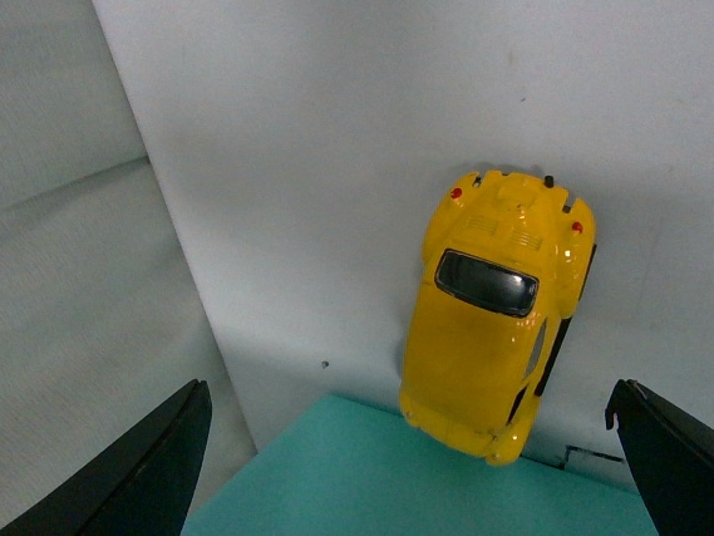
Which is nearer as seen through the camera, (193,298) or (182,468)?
(182,468)

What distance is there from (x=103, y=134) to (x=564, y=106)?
178mm

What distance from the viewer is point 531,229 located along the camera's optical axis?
12.9 centimetres

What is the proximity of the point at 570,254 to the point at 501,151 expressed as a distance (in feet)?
0.128

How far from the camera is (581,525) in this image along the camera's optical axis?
0.162m

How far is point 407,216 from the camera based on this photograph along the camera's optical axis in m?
0.175

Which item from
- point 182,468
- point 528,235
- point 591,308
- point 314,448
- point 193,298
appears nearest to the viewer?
point 182,468

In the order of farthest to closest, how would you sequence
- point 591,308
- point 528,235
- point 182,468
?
point 591,308
point 528,235
point 182,468

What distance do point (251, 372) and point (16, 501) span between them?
4.56 inches

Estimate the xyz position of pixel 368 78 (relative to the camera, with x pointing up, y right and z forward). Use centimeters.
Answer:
(5.9, 0.4, 15.8)

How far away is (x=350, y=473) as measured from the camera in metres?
0.190

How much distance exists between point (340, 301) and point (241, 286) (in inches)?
2.22

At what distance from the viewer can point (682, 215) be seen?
131mm

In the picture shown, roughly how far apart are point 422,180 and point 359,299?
6.1 cm

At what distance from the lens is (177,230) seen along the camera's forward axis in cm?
24.4

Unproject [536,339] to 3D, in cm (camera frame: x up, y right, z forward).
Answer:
(-1.9, 4.7, 13.2)

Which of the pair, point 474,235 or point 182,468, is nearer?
point 182,468

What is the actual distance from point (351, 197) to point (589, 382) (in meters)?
0.104

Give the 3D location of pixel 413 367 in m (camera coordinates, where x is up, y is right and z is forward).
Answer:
(-0.031, 0.017, 0.154)

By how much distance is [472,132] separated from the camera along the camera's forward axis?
5.89 inches

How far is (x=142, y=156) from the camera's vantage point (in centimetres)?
22.9

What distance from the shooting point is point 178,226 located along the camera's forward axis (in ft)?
0.793
